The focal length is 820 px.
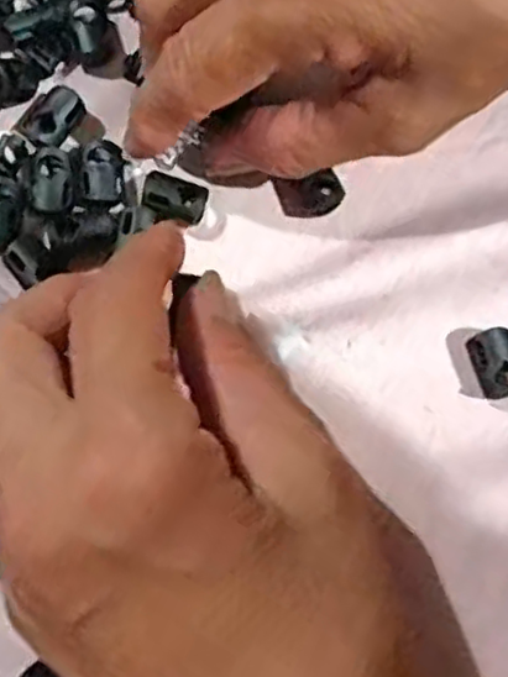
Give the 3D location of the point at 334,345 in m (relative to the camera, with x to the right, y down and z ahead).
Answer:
(0.023, 0.001, 0.253)

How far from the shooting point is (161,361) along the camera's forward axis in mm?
177

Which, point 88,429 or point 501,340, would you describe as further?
point 501,340

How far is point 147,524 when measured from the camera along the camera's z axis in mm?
162

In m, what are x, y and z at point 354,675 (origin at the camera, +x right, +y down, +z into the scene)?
(0.018, 0.065, 0.175)

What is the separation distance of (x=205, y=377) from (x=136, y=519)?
4.9cm

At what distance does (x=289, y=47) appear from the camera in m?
0.190

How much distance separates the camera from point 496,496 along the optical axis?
0.254 meters

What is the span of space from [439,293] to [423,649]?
0.325ft

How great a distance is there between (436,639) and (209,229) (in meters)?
0.132

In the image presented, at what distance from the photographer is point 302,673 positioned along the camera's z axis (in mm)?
172

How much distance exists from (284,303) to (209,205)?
0.040 m

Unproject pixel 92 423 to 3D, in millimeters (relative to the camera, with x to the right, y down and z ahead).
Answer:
(-32, 16, 163)

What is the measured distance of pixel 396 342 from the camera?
25.5 cm

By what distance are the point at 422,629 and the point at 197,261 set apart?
0.394ft

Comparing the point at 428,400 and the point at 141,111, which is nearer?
the point at 141,111

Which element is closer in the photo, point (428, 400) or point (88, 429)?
point (88, 429)

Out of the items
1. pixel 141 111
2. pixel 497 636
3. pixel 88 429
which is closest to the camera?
pixel 88 429

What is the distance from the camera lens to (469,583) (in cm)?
24.9

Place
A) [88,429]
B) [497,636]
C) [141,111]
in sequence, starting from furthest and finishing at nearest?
[497,636] > [141,111] > [88,429]

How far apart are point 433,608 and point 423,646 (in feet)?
0.034

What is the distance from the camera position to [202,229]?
0.254 m

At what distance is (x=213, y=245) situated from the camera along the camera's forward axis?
0.834 feet
